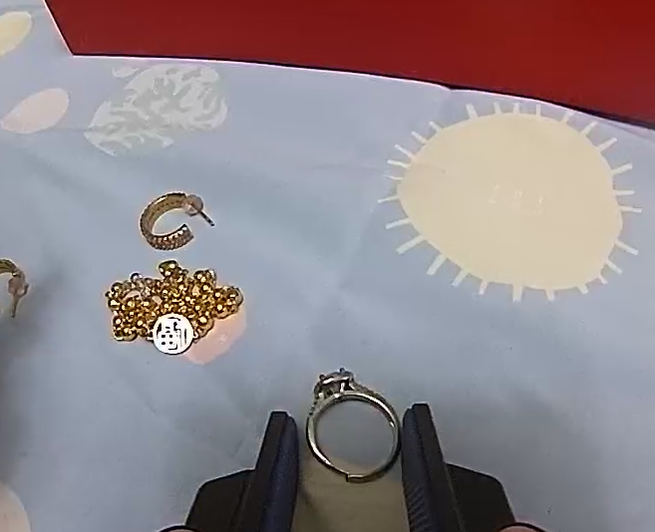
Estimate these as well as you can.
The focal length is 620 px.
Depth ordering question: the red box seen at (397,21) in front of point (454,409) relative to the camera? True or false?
false
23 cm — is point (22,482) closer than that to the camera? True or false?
true
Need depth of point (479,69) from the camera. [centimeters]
around 17 cm
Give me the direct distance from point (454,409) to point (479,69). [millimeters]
around 102 mm
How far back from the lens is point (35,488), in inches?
around 5 in
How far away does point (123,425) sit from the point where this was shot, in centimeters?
around 14 cm
